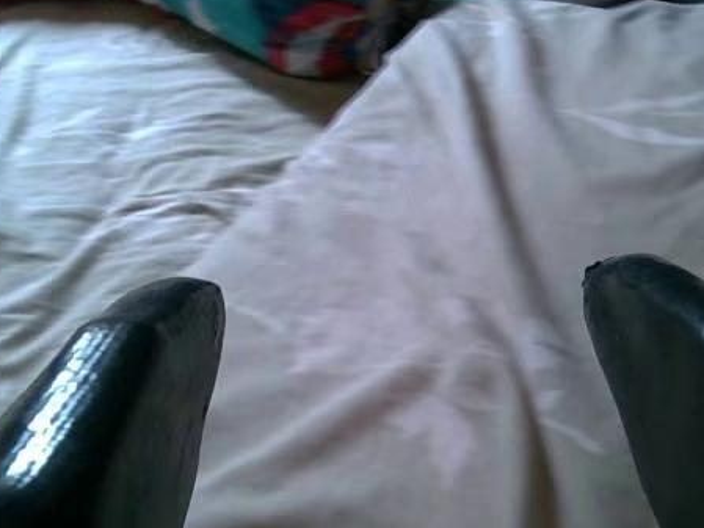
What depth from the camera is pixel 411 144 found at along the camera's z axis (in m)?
0.433

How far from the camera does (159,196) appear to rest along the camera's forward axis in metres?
0.621

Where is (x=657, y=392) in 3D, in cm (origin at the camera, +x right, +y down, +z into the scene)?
(4.1, 1.7, 8.0)

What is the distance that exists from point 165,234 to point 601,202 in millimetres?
388

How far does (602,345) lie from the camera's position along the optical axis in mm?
101

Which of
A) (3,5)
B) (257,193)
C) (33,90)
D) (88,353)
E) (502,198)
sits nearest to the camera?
(88,353)

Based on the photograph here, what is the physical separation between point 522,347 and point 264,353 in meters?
0.125

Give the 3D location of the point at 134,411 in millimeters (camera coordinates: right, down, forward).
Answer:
(-23, 16, 67)

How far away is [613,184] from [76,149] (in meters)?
0.570

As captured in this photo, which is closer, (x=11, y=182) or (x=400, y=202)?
(x=400, y=202)

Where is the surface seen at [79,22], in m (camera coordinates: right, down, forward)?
(-0.386, -0.342, 0.924)

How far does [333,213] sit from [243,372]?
12.9 centimetres

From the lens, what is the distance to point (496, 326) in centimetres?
28.3

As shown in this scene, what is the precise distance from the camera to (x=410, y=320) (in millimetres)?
300

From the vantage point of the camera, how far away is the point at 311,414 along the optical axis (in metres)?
0.271

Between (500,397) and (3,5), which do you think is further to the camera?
(3,5)

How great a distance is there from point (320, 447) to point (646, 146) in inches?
10.75

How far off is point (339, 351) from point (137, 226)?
1.179 ft

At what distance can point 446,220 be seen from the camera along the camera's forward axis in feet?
1.171

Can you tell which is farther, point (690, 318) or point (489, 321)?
point (489, 321)

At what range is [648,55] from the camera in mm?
460

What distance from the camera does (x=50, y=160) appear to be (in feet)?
2.256

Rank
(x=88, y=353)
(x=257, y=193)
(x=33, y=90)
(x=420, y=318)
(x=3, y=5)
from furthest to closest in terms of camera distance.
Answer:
(x=3, y=5) → (x=33, y=90) → (x=257, y=193) → (x=420, y=318) → (x=88, y=353)
